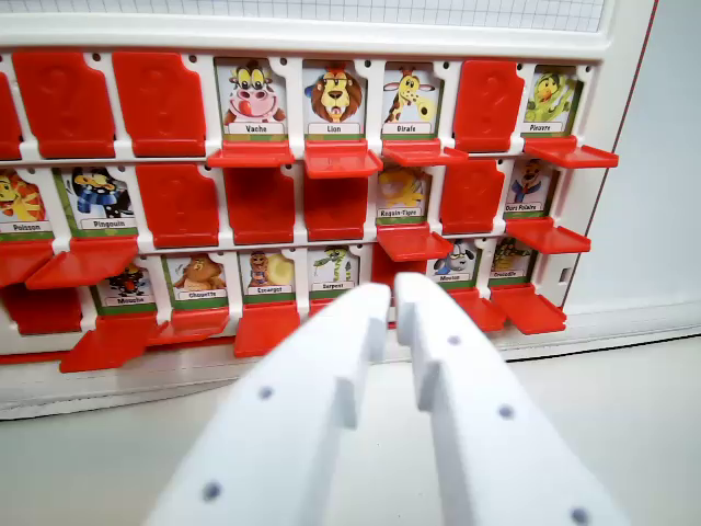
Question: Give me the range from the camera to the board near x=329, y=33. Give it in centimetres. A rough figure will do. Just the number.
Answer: 14

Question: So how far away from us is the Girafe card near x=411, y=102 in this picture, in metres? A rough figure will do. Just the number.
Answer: 0.16

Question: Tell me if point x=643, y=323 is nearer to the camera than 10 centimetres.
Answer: No

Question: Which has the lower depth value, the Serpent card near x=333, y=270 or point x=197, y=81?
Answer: point x=197, y=81

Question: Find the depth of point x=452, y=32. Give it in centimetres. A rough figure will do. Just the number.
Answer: 14

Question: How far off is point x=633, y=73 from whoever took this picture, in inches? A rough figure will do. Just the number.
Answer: 6

